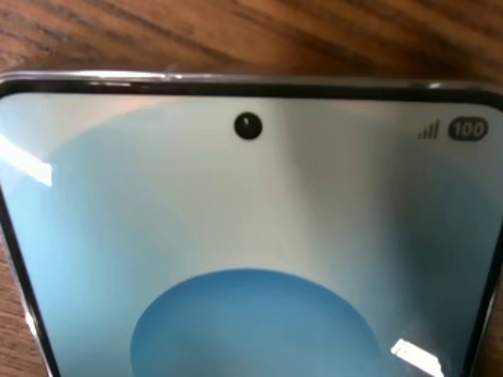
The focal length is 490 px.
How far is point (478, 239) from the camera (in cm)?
7.2
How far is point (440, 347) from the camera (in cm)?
8.2
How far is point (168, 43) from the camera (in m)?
0.062
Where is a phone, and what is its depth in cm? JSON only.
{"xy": [256, 224], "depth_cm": 6.9}
